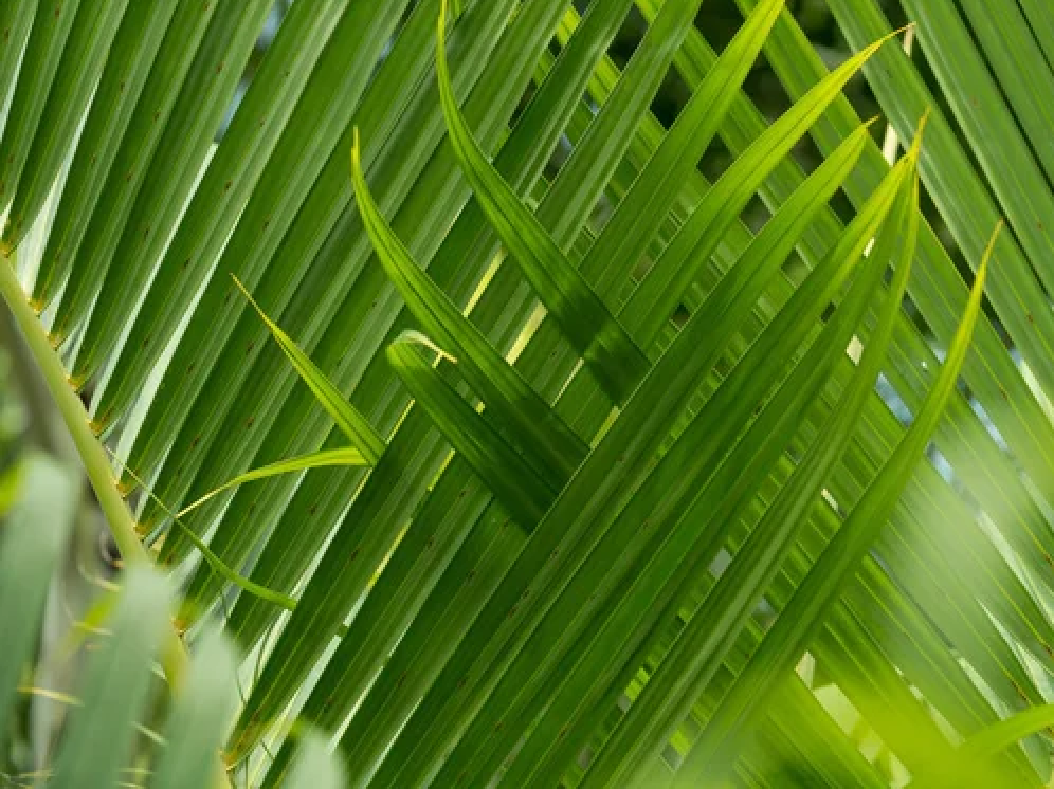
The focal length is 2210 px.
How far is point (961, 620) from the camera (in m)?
2.10
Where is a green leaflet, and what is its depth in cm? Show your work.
Position in the image: (839, 553)
Endpoints: (691, 777), (991, 244)
Size in pixels = sqrt((991 - 691)**2 + (777 - 244)**2) = 612 px
Physical size ~ 45.0 cm
Depth = focal length * physical size / size in pixels = 2210 * 45.0 / 612 = 162.5 cm
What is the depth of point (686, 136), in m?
1.78
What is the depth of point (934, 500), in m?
2.11
